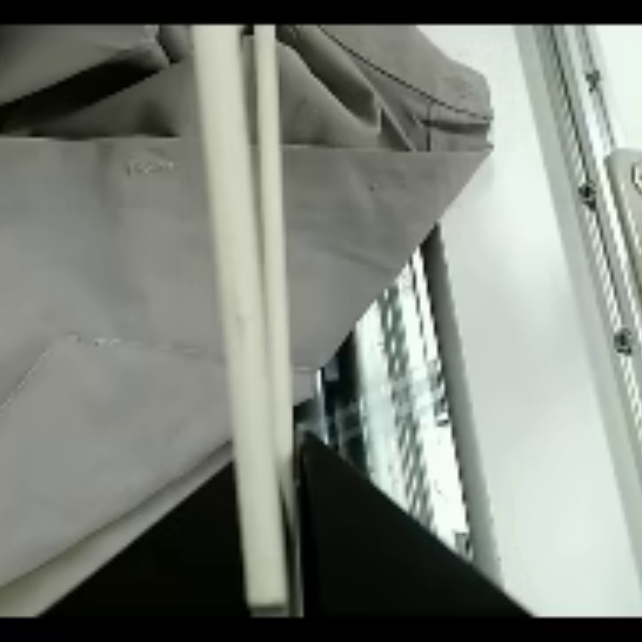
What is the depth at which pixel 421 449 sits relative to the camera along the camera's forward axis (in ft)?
1.061

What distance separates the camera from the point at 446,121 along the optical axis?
14.60 inches

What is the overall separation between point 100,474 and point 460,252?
0.174 meters

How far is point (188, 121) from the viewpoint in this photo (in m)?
0.321

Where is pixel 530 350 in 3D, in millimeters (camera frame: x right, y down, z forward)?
(85, 12, 350)

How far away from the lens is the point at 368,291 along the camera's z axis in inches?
13.08

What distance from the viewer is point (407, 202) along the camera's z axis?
0.343 m

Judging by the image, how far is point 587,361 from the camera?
359 mm

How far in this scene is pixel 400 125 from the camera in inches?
14.13

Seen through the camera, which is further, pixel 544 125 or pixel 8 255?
pixel 544 125

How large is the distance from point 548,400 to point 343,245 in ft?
0.340

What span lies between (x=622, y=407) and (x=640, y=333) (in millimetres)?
31

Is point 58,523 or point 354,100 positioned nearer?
point 58,523

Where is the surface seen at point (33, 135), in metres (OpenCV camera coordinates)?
(-0.103, -0.067, 0.299)

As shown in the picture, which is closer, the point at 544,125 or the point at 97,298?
the point at 97,298

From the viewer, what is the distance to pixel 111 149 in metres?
0.305

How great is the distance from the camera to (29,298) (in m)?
0.275

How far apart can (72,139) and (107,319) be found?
0.235 feet

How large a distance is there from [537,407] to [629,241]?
0.086m

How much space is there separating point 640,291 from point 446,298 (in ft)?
0.276

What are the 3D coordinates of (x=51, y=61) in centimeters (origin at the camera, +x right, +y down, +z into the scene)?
(-9.6, -9.3, 29.8)
